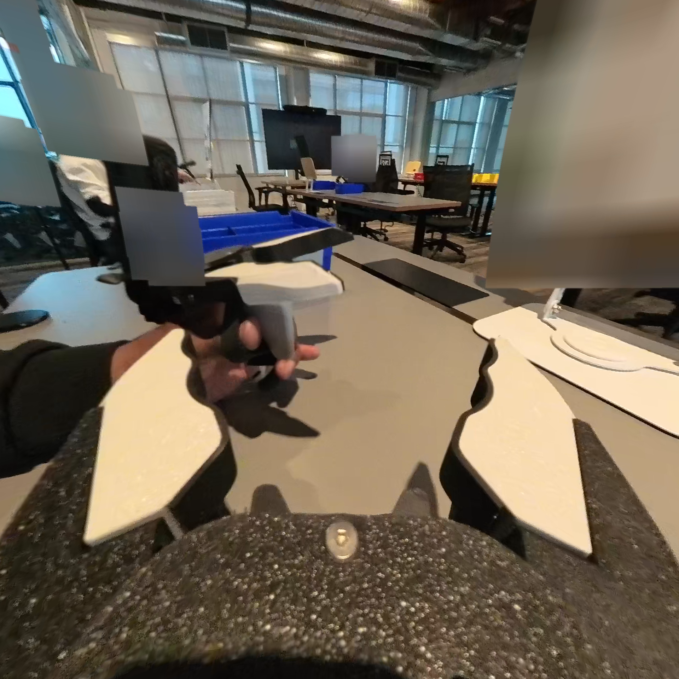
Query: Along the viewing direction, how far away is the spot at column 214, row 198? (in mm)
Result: Approximately 1685 mm.
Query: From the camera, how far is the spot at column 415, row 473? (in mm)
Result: Roughly 201 mm.
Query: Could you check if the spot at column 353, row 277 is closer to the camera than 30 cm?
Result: No
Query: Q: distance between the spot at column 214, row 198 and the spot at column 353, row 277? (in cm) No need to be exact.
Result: roughly 155 cm
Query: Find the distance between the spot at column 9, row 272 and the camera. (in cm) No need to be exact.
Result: It's about 307 cm away.
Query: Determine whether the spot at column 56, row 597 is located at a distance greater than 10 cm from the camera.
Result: No
